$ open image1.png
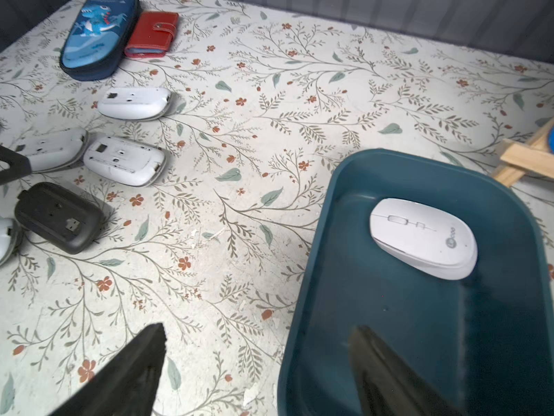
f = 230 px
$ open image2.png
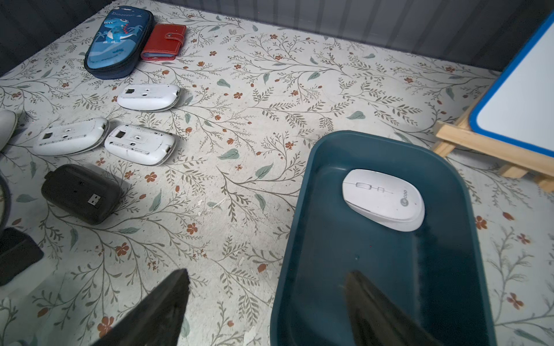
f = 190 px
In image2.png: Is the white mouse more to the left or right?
right
